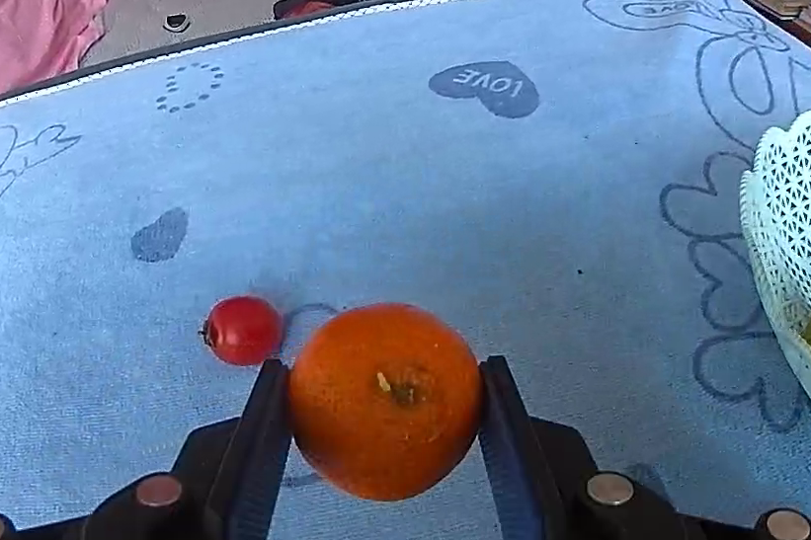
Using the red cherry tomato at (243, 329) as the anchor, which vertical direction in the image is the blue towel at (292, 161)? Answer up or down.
Up.

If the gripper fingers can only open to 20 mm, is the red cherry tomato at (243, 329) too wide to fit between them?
Yes.

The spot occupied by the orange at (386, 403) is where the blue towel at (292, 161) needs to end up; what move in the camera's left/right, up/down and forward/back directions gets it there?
51 mm to the right, 64 mm down, 233 mm back.

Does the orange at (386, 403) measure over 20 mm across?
Yes.

